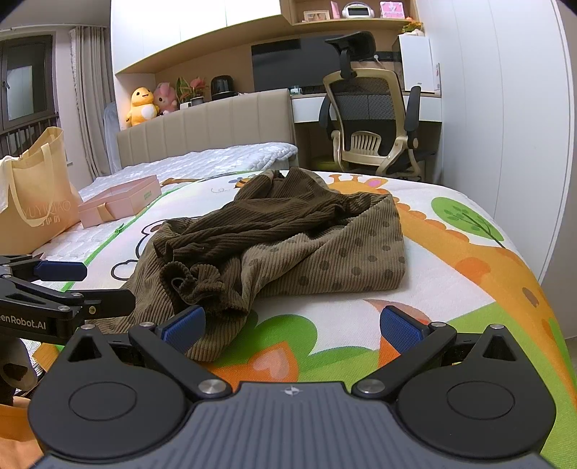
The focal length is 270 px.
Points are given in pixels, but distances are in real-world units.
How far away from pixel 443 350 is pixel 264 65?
2.17 metres

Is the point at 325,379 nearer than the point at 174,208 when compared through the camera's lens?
Yes

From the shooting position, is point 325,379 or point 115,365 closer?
point 115,365

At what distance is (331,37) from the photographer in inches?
60.93

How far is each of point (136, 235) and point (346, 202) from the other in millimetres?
383

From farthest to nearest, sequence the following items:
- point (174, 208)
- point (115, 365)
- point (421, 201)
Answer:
point (174, 208) > point (421, 201) > point (115, 365)

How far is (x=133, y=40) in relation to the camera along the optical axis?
1430mm

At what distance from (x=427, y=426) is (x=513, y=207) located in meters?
0.99

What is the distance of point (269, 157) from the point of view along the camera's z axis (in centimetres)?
112.7

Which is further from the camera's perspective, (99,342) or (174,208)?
(174,208)

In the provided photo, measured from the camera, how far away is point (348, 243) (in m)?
0.28

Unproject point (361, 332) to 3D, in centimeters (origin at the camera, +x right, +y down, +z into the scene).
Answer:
(5.8, 7.5, 21.9)

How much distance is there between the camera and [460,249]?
0.977 feet

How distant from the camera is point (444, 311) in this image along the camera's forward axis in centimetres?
21.8

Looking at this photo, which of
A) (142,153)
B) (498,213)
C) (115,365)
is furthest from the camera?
(142,153)

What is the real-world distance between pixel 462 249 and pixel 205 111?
1.75 metres

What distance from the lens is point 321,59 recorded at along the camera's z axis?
1606mm

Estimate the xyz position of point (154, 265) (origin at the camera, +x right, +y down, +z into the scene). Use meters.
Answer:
(-0.165, 0.023, 0.288)

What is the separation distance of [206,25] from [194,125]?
2.529 feet

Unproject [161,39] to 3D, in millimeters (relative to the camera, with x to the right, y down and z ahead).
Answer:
(-1010, -1576, 1414)

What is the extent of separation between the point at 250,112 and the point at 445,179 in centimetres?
127.3

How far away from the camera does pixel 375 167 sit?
4.272 ft

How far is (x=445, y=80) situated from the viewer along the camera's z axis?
115.8 cm
